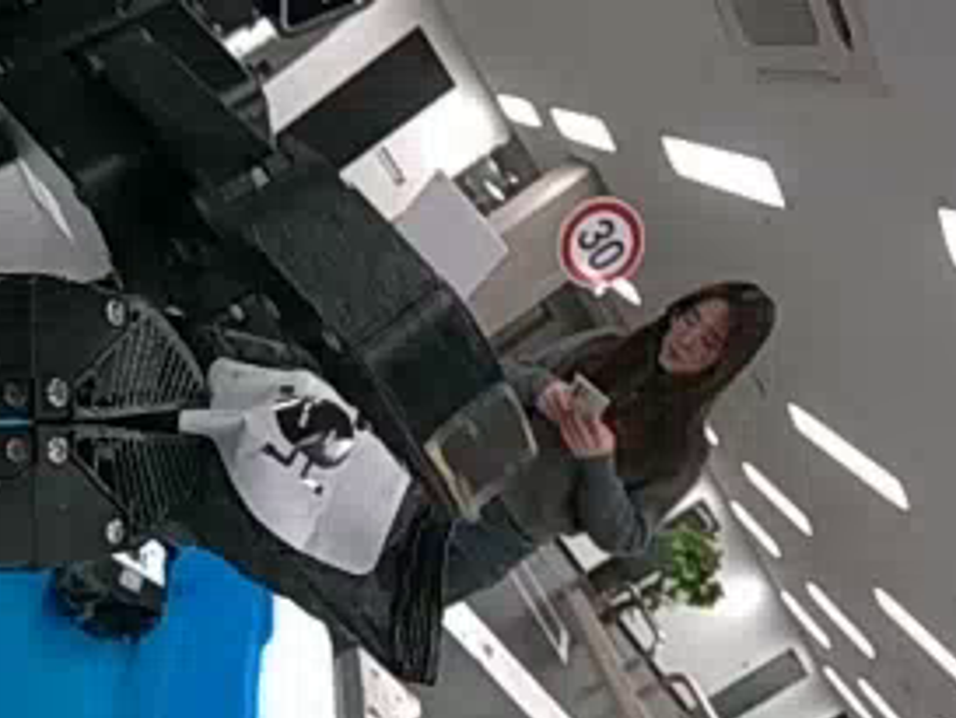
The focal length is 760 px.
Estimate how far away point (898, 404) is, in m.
4.031
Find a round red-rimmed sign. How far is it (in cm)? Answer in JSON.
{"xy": [600, 236], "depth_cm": 384.4}
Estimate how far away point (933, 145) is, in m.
2.675
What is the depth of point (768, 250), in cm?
431.1
